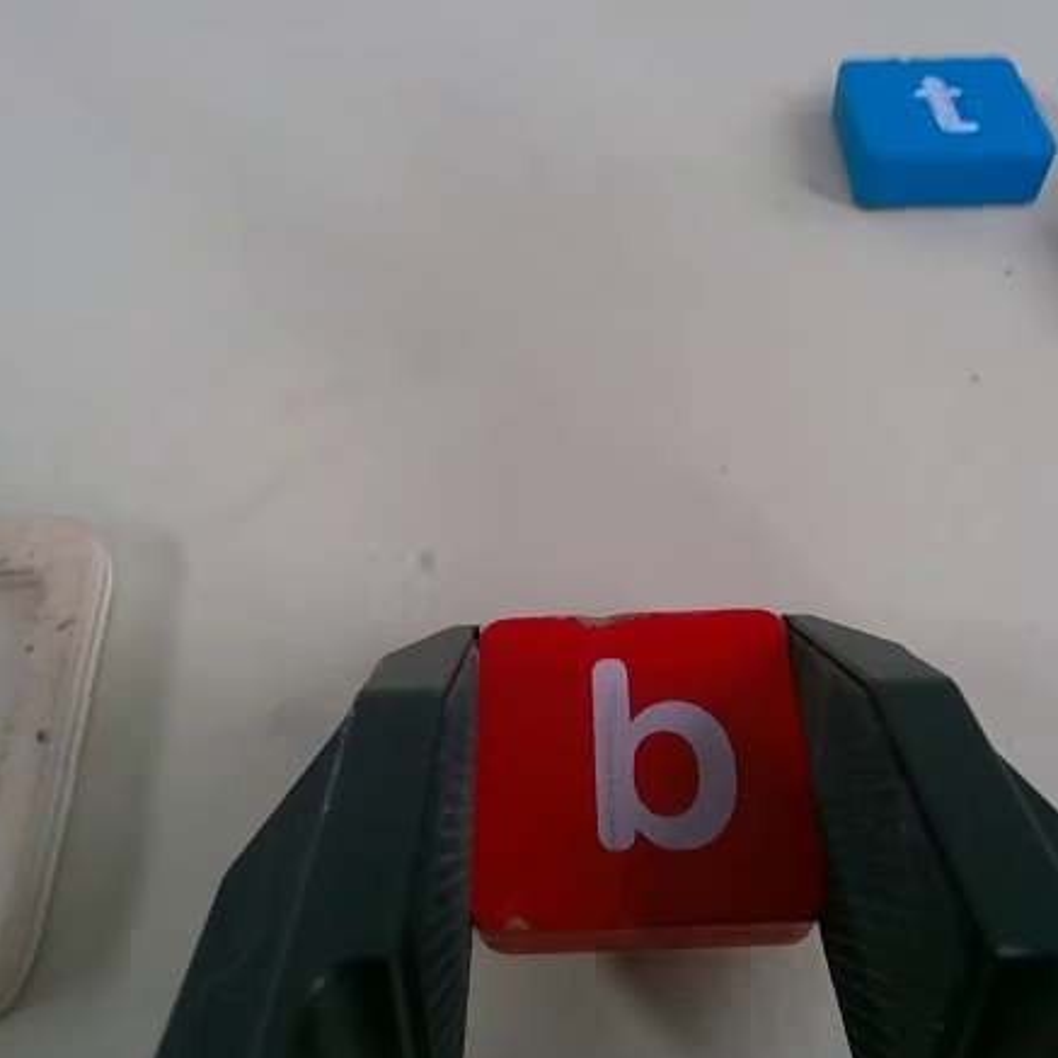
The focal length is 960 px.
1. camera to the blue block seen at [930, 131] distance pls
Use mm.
161 mm
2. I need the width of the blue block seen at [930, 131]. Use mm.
34 mm
